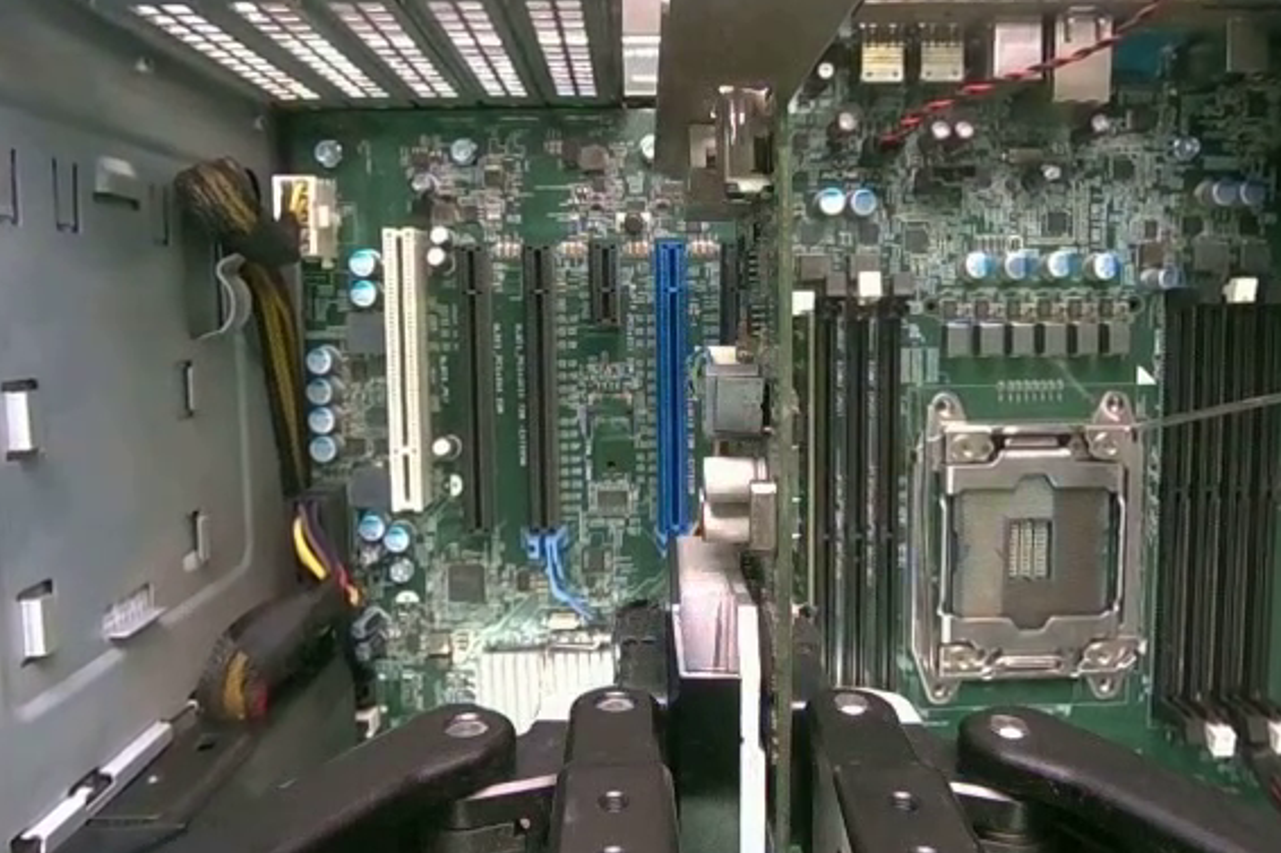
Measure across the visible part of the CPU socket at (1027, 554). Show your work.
Physical span ≈ 8.3 cm
Edges: (1027, 424), (1027, 677)
Span in pixels = 677 - 424 = 253 px
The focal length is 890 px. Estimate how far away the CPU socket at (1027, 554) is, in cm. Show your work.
Depth = focal length × physical span / span in pixels = 890 × 8.3 / 253 = 29.2 cm
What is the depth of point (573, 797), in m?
0.085
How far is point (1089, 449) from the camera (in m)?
0.283
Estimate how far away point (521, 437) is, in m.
0.281
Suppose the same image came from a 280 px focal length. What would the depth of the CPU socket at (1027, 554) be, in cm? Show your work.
Depth = focal length × physical span / span in pixels = 280 × 8.3 / 253 = 9.2 cm
